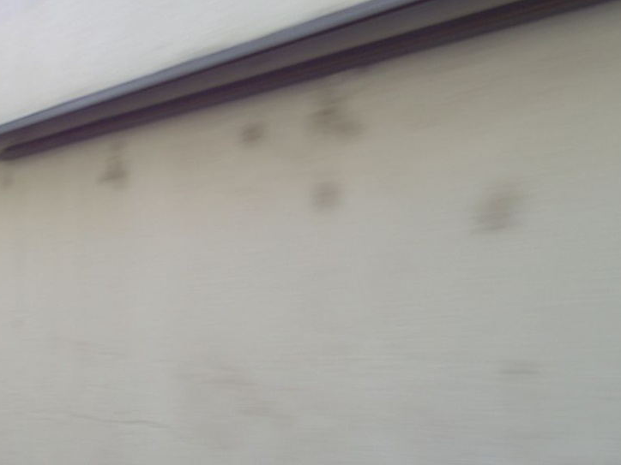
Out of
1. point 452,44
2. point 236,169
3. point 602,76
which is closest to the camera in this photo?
point 602,76

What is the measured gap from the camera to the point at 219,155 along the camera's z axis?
3.06 metres

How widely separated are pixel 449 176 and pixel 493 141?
0.16 m

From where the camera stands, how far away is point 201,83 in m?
3.14

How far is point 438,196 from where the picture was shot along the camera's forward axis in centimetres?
246

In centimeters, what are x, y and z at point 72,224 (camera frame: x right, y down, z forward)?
(-102, -3, 361)

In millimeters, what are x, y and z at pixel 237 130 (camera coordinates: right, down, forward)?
(-258, -345, 3006)

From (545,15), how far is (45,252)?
7.81ft

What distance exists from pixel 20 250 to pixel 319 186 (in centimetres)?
183

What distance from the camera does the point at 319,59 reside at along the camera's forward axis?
2680 mm

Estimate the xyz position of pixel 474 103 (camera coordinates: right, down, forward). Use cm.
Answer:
(44, -34, 239)

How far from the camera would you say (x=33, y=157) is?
386 cm

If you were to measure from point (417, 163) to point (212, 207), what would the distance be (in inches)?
32.9

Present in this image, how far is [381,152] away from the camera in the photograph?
2609 millimetres

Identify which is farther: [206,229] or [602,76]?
[206,229]

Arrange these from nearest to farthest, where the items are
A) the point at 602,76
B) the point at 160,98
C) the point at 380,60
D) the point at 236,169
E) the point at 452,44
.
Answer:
the point at 602,76, the point at 452,44, the point at 380,60, the point at 236,169, the point at 160,98

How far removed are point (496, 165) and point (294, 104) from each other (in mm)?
767

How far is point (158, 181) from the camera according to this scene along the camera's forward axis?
329cm

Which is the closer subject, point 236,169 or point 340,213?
point 340,213

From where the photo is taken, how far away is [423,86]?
2507 mm

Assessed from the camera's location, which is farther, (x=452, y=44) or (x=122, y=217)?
(x=122, y=217)

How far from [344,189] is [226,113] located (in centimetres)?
60

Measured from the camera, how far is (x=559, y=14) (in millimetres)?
2245
